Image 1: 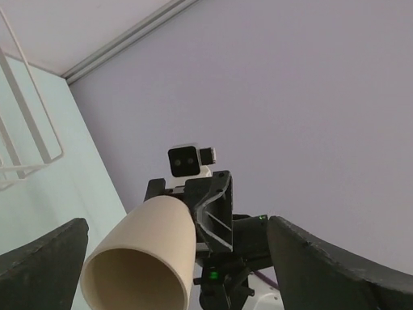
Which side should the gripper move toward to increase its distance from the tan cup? right
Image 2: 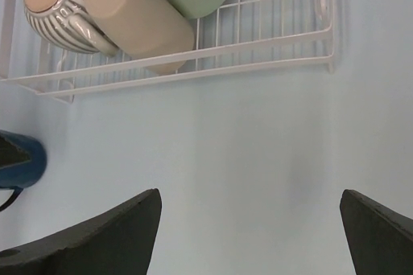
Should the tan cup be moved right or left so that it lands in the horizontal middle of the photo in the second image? right
